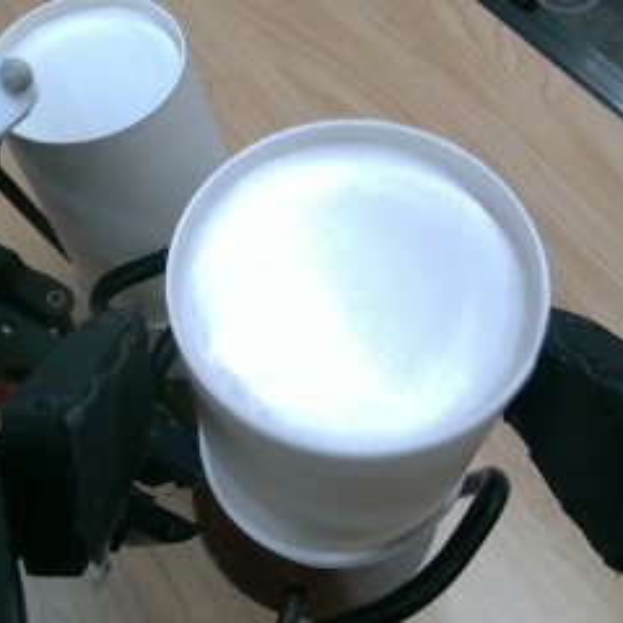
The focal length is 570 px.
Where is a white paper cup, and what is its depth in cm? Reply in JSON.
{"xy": [115, 144], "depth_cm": 14.2}
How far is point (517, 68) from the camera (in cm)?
35.5
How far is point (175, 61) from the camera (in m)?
0.15
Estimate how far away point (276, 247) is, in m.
0.08
